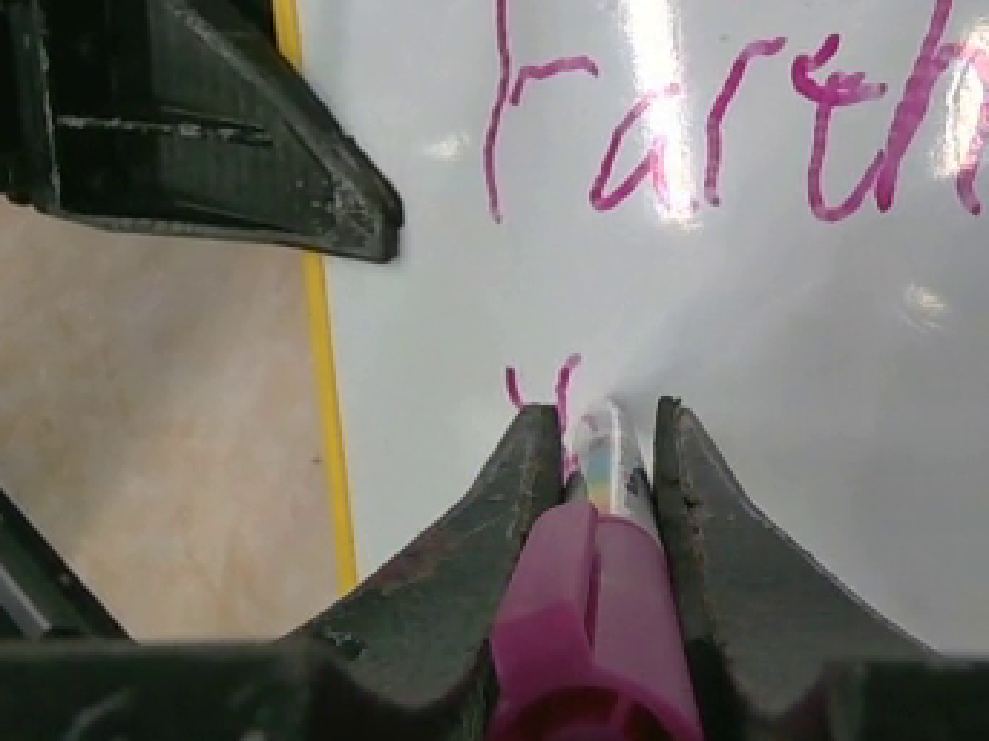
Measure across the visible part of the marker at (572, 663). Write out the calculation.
Actual size ≈ 1.3 cm
Edges: (493, 652), (687, 679)
Apparent size = √((687 - 493)² + (679 - 652)²) = 196 px
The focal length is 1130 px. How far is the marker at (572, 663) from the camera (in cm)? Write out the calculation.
Depth = focal length × actual size / apparent size = 1130 × 1.3 / 196 = 7.5 cm
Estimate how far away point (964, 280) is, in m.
0.18
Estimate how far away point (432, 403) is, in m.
0.25
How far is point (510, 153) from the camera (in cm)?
21.9
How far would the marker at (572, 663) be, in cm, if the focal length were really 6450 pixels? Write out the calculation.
Depth = focal length × actual size / apparent size = 6450 × 1.3 / 196 = 42.8 cm
